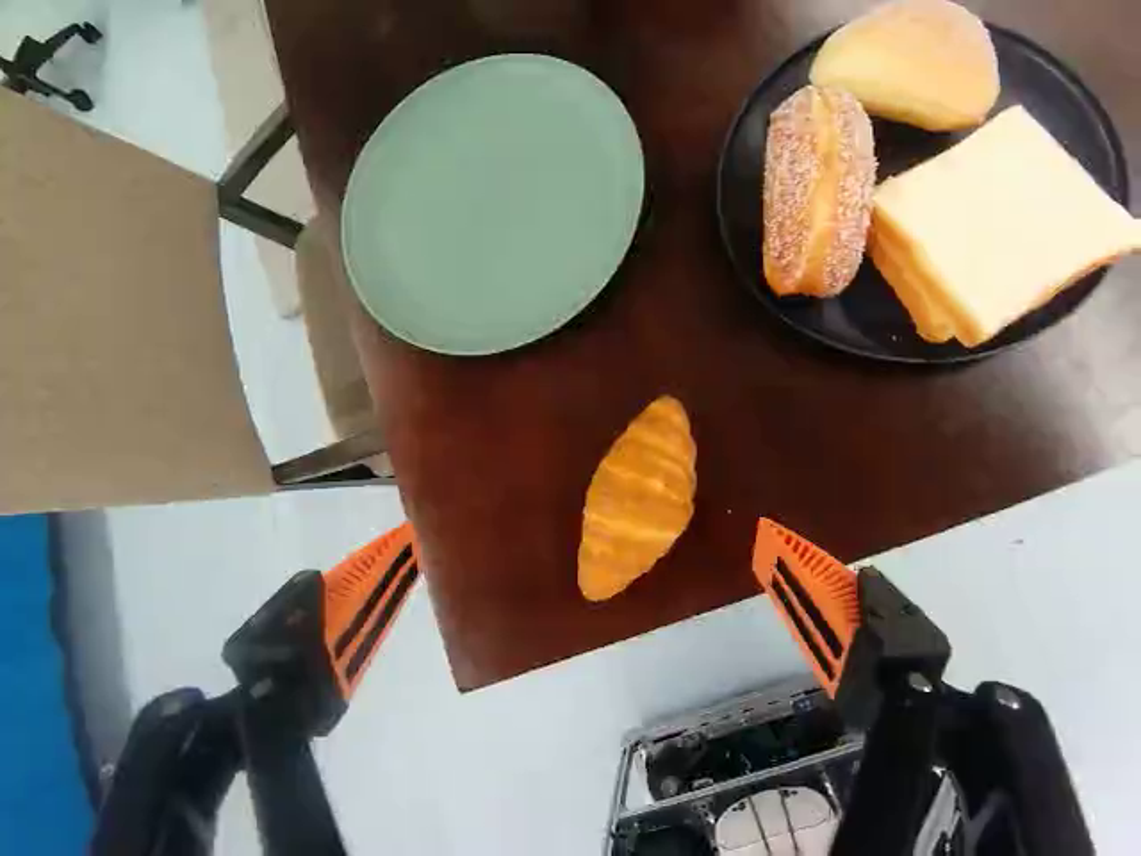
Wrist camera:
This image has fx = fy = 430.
What gripper opening do I need for the golden croissant located at (640, 500)?
Options: 0.6 inches | 1.3 inches | 2.6 inches | 0.3 inches
2.6 inches
Work out which of the green plate located at (492, 205) and the golden croissant located at (640, 500) is closer to the camera.
Options: the green plate | the golden croissant
the golden croissant
How big is the golden croissant located at (640, 500) along its longest side?
Options: 18.4 inches | 10.2 inches | 5.6 inches
5.6 inches
